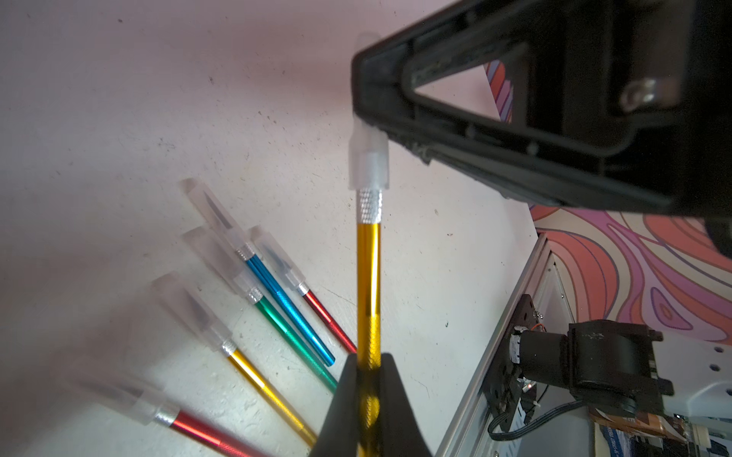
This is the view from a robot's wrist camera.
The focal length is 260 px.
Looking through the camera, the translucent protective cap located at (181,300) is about 138 mm away.
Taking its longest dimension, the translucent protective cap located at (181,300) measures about 48 mm.
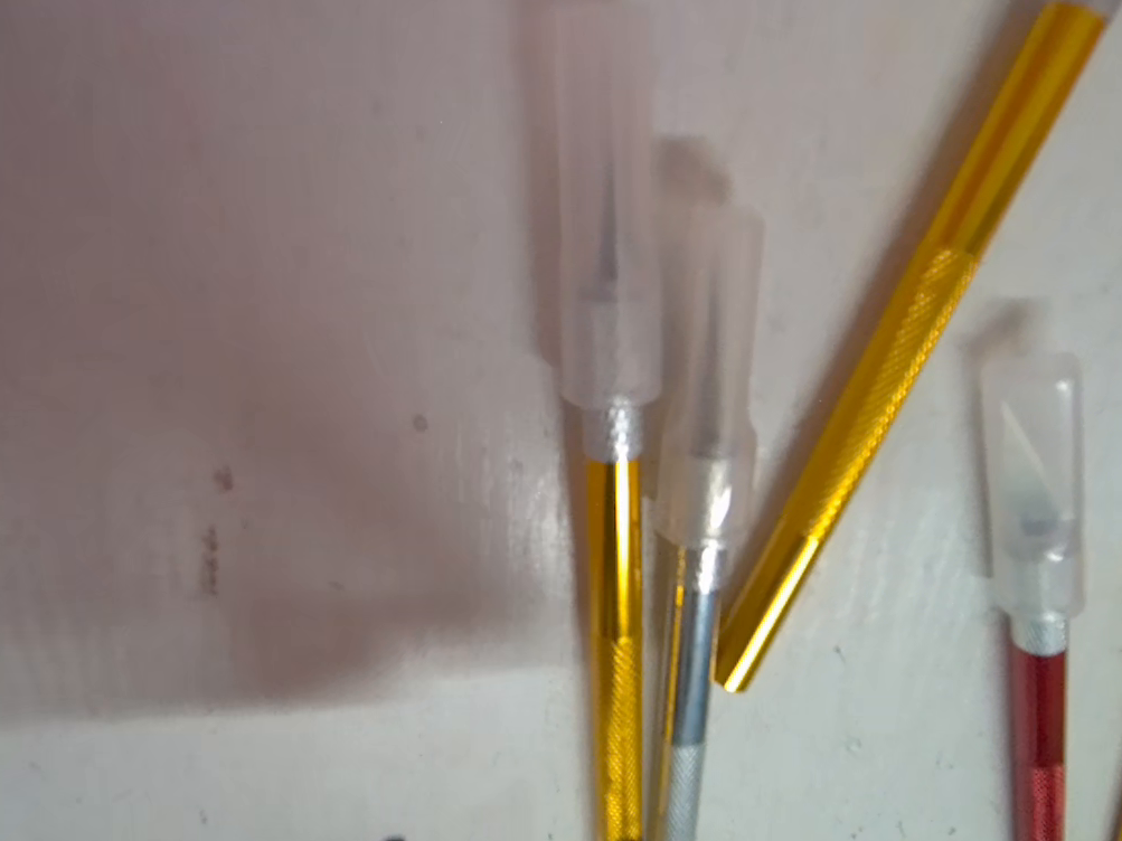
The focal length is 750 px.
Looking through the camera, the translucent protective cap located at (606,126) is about 87 mm away.
